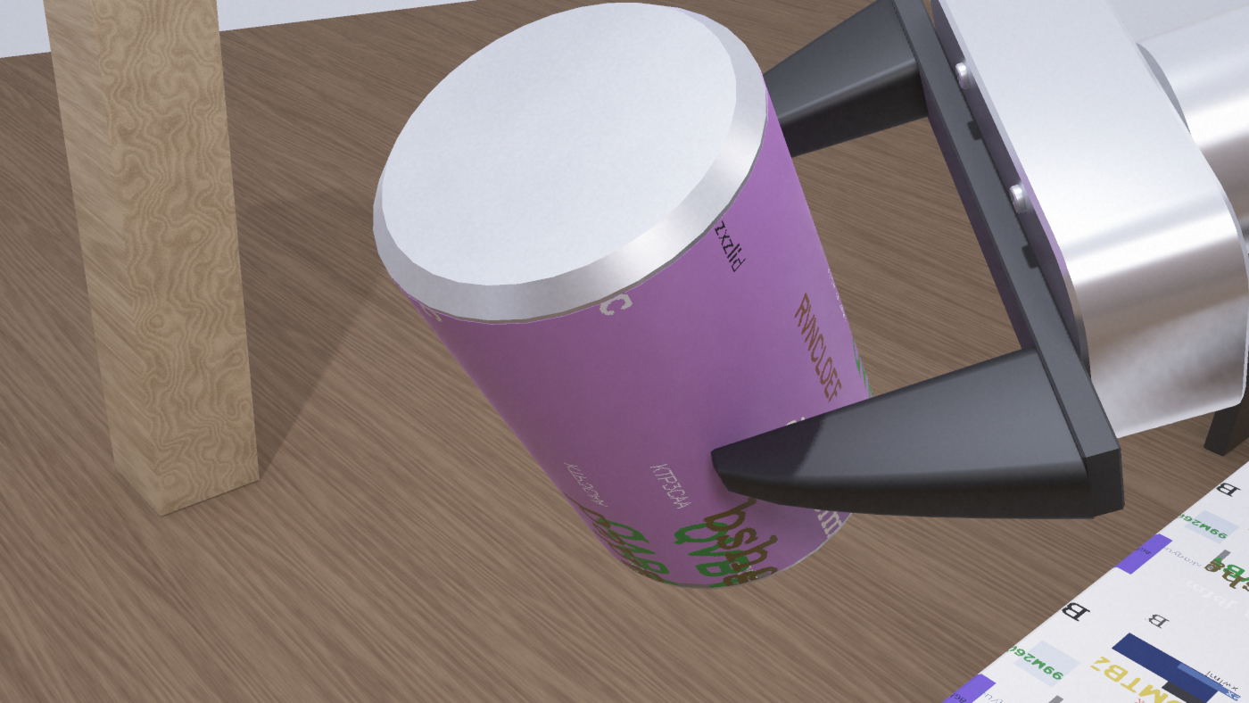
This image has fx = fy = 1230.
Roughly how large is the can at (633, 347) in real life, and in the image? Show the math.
Physical size ≈ 12.5 cm
Endpoints: (522, 27), (718, 588)
Size in the image = √((718 - 522)² + (588 - 27)²) = 594 px
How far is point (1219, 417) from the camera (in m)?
2.215
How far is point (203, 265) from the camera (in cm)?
175.3
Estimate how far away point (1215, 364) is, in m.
0.208
